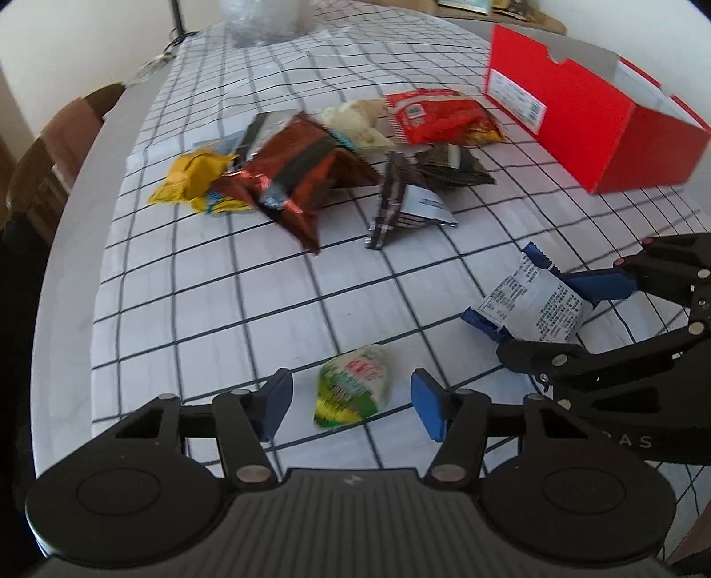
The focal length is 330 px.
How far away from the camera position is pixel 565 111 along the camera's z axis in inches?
9.31

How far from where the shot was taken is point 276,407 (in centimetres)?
11.5

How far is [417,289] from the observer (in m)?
0.200

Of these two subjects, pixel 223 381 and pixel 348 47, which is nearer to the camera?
pixel 223 381

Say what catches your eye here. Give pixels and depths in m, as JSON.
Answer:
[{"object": "small green-and-white packet", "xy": [353, 391], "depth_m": 0.152}, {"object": "white-and-blue packet", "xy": [529, 303], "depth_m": 0.171}, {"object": "checked tablecloth", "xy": [213, 303], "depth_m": 0.201}]

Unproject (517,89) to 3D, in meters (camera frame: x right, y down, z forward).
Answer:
(0.187, -0.234, 0.289)

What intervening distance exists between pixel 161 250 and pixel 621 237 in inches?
15.31

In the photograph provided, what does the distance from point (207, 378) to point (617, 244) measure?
32.8 centimetres

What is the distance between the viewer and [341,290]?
20.2cm

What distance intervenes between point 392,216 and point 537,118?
236 millimetres

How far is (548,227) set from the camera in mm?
226

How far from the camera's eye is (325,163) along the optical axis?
0.649ft

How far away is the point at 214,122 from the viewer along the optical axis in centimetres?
32.0

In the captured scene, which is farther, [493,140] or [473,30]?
[473,30]

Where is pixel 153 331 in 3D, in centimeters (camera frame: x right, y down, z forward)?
(-13.1, 2.3, 19.1)

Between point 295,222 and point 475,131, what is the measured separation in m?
0.202

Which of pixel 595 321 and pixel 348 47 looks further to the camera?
pixel 348 47

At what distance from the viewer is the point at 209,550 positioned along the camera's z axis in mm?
37
